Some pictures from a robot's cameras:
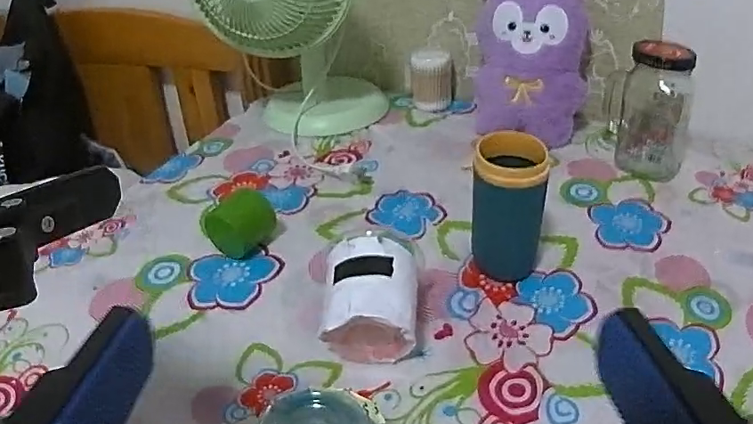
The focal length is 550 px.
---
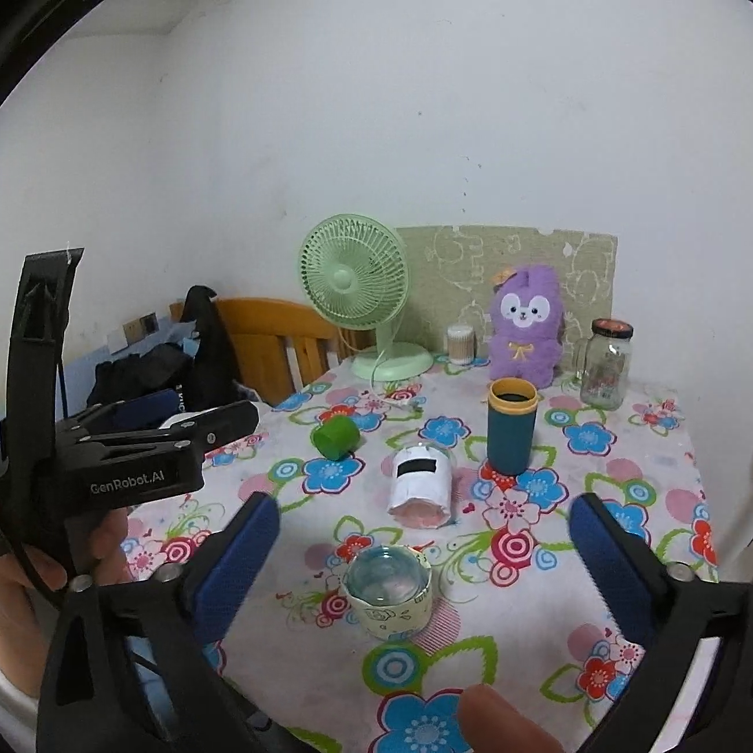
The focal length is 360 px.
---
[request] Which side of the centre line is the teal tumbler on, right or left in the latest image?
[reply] right
